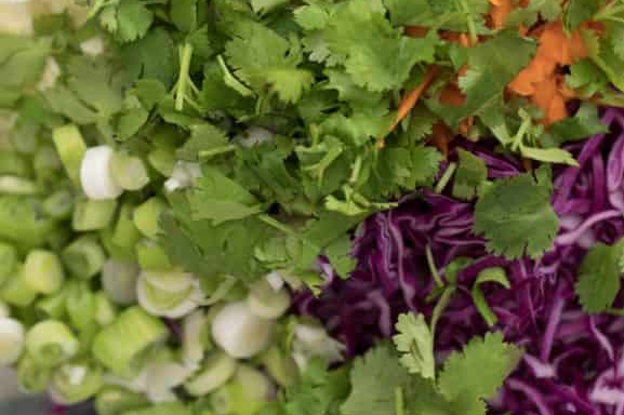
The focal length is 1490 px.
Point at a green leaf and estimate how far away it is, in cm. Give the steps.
Position in the image: (477, 376)
Opposite edges: (454, 413), (502, 336)
Size in pixels = sqrt((502 - 454)**2 + (413 - 336)**2) = 91 px
Physical size ~ 2.7 cm
Depth = focal length * physical size / size in pixels = 1490 * 2.7 / 91 = 44.2 cm
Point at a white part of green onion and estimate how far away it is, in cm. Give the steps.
Position in the image: (168, 292)
Opposite edges: (136, 286), (201, 298)
Size in pixels = sqrt((201 - 136)**2 + (298 - 286)**2) = 66 px
Physical size ~ 2.1 cm
Depth = focal length * physical size / size in pixels = 1490 * 2.1 / 66 = 47.4 cm
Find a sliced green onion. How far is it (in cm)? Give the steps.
Position in the image: (128, 340)
Opposite edges: (101, 363), (156, 318)
Size in pixels = sqrt((156 - 101)**2 + (363 - 318)**2) = 71 px
Physical size ~ 2.3 cm
Depth = focal length * physical size / size in pixels = 1490 * 2.3 / 71 = 48.3 cm
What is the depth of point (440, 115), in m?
0.428
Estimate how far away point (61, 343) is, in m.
0.470
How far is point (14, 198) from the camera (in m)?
0.475
